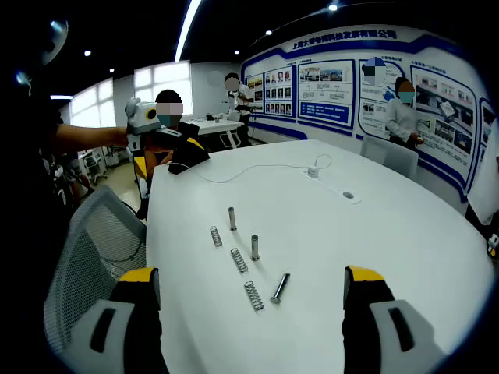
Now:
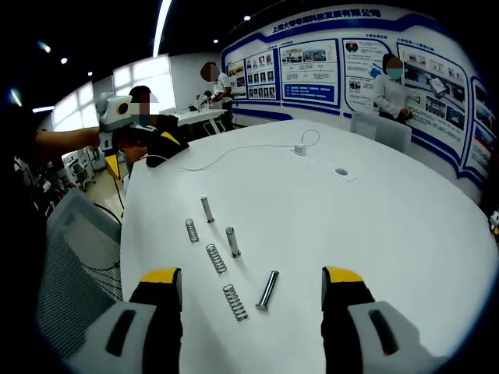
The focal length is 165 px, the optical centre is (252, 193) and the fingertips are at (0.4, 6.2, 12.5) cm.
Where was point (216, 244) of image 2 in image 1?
[239, 248]
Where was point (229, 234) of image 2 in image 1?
[254, 241]
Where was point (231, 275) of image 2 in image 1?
[251, 274]
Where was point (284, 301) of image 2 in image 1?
[294, 297]
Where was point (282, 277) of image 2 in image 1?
[292, 277]
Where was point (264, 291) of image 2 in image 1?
[277, 288]
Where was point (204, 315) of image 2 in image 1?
[227, 305]
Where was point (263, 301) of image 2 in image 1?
[276, 296]
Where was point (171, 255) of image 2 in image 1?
[196, 256]
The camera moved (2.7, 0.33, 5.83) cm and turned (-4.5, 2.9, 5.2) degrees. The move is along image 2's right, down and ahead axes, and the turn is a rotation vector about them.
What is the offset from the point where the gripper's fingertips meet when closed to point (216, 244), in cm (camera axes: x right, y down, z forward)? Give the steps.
In image 1: (239, 248)
Lens distortion: too large to triangulate
Depth: about 26.5 cm
Right of the camera: about -6.1 cm
Down from the camera: about 8.7 cm
From the fingertips = (right, down, depth) - fingertips = (-6.1, 8.7, 26.5) - (0.4, 6.2, 12.5) = (-6.5, 2.5, 14.0) cm
Would the fingertips close on that exact spot? no
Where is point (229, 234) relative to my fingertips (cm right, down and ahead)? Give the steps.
In image 1: (254, 241)
Lens distortion: too large to triangulate
Depth: about 21.3 cm
Right of the camera: about -3.0 cm
Down from the camera: about 5.6 cm
From the fingertips = (right, down, depth) - fingertips = (-3.0, 5.6, 21.3) - (0.4, 6.2, 12.5) = (-3.4, -0.6, 8.8) cm
Would the fingertips close on that exact spot? no
